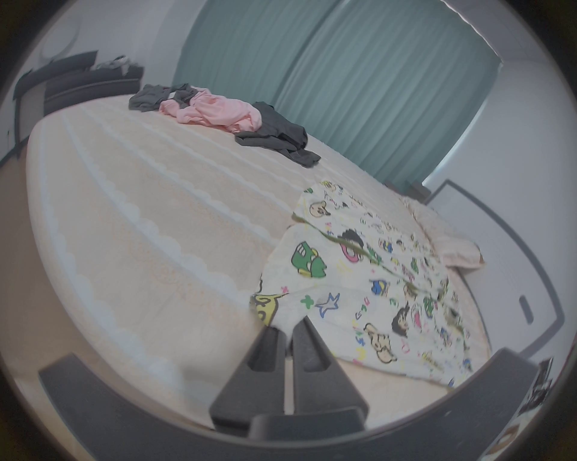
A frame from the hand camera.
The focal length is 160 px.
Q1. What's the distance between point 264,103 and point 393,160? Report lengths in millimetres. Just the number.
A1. 1448

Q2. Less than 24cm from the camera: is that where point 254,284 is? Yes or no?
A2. yes

